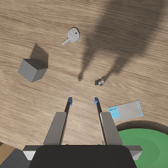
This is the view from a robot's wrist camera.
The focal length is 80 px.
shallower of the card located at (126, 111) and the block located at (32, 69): The block.
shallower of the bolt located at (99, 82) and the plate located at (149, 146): The bolt.
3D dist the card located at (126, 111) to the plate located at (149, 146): 0.145 m.
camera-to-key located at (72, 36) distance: 0.185 m.
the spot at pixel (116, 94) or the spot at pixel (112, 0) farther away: The spot at pixel (116, 94).
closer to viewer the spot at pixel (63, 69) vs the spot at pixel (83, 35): The spot at pixel (83, 35).
